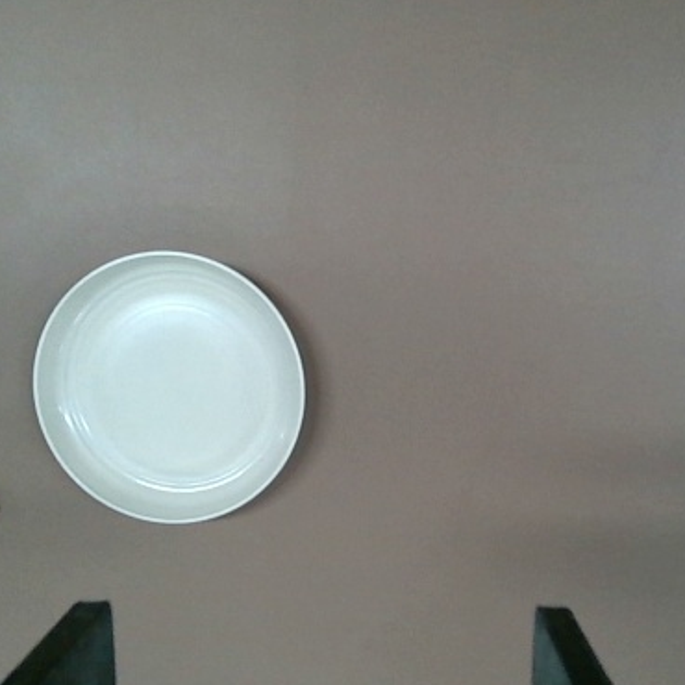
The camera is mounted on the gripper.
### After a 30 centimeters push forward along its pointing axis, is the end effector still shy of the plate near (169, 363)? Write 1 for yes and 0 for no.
1

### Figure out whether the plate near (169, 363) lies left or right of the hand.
left

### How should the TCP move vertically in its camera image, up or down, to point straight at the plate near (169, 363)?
up

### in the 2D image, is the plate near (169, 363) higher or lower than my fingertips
higher

